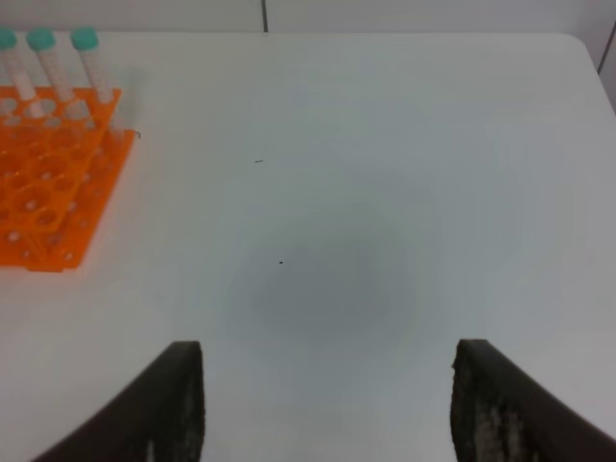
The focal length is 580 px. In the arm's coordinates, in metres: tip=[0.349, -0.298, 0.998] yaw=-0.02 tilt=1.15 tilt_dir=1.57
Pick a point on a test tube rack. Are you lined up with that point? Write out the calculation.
Test tube rack: pixel (61, 163)
Going straight down, the gripper lands: below the picture
Error right in the picture ≈ -0.193 m
Error up in the picture ≈ 0.296 m
Picture right, in the arm's axes = (cos(yaw), sin(yaw)) = (cos(-0.02), sin(-0.02)) = (1.000, -0.020)
Picture up, in the arm's axes = (-sin(yaw), cos(yaw)) = (0.020, 1.000)
Move = error right * picture right + error up * picture up = -0.193 * (1.000, -0.020) + 0.296 * (0.020, 1.000) = (-0.187, 0.300) m
New position = tip + move = (0.349, -0.298) + (-0.187, 0.300) = (0.162, 0.002) m
Distance to move = sqrt((-0.187)^2 + 0.300^2) = 0.354 m
Lined up (within 0.02 m)? 0.354 >= 0.02, so no
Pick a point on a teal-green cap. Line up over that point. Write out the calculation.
Teal-green cap: pixel (84, 38)
Going straight down, the gripper lands: below the picture
Error right in the picture ≈ -0.178 m
Error up in the picture ≈ 0.381 m
Picture right, in the arm's axes = (cos(yaw), sin(yaw)) = (cos(-0.02), sin(-0.02)) = (1.000, -0.020)
Picture up, in the arm's axes = (-sin(yaw), cos(yaw)) = (0.020, 1.000)
Move = error right * picture right + error up * picture up = -0.178 * (1.000, -0.020) + 0.381 * (0.020, 1.000) = (-0.170, 0.385) m
New position = tip + move = (0.349, -0.298) + (-0.170, 0.385) = (0.179, 0.087) m
Distance to move = sqrt((-0.170)^2 + 0.385^2) = 0.421 m
Lined up already (within 0.02 m)? 0.421 >= 0.02, so no
